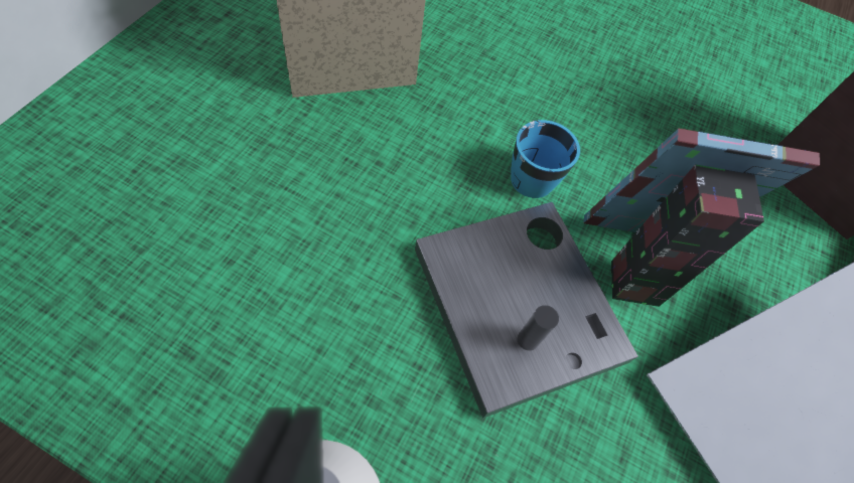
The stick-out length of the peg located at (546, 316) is 4.9 centimeters.
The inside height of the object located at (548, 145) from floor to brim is 5.0 centimeters.
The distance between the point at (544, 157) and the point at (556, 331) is 18.0 centimeters.
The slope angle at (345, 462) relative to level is 60°.
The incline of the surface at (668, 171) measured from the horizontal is 76°.
